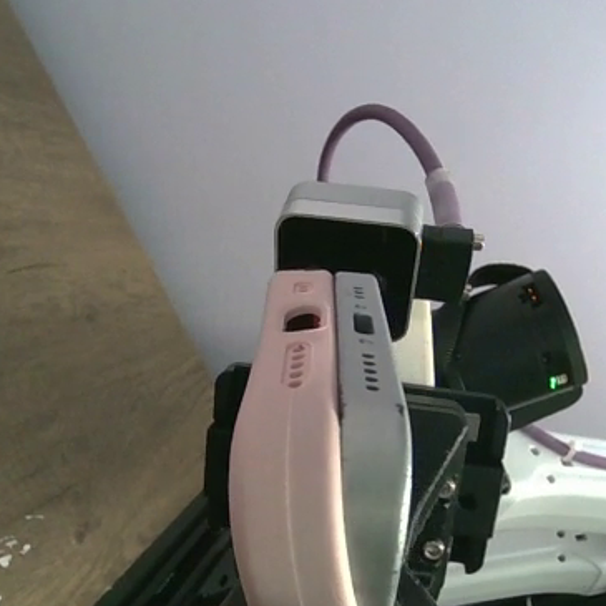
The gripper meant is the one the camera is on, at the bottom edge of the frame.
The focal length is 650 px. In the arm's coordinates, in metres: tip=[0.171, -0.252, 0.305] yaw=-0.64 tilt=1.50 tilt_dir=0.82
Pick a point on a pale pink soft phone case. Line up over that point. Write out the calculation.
Pale pink soft phone case: at (301, 528)
Where the gripper would land: left of the image
Offset right in the image ≈ -0.022 m (as if seen from straight overhead; perspective puts the point's pixel right of the landing spot)
Offset up in the image ≈ -0.009 m
Image right, in the arm's axes = (cos(yaw), sin(yaw)) = (cos(-0.64), sin(-0.64)) = (0.802, -0.597)
Image up, in the arm's axes = (-sin(yaw), cos(yaw)) = (0.597, 0.802)
Move = offset right × image right + offset up × image up = -0.022 × (0.802, -0.597) + (-0.009) × (0.597, 0.802) = (-0.023, 0.006) m
New position = tip + move = (0.171, -0.252) + (-0.023, 0.006) = (0.148, -0.246) m
Length of the move = √((-0.023)² + 0.006²) = 0.024 m
Already lined up (within 0.02 m)? 0.024 ≥ 0.02, so no
